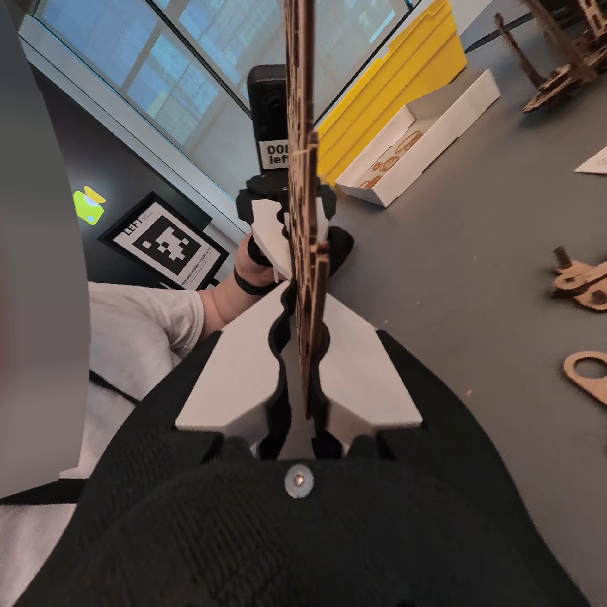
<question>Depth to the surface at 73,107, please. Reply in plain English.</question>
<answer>Relative to the camera, the surface at 73,107 sits at a depth of 110.4 centimeters.</answer>
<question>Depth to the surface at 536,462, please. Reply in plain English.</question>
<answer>Relative to the camera, the surface at 536,462 sits at a depth of 10.2 centimeters.</answer>
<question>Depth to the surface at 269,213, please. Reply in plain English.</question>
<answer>Relative to the camera, the surface at 269,213 sits at a depth of 21.0 centimeters.</answer>
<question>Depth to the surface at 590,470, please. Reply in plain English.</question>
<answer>Relative to the camera, the surface at 590,470 sits at a depth of 9.1 centimeters.</answer>
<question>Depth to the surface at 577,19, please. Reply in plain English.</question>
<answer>Relative to the camera, the surface at 577,19 sits at a depth of 26.2 centimeters.</answer>
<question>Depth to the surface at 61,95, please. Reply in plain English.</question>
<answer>Relative to the camera, the surface at 61,95 sits at a depth of 107.9 centimeters.</answer>
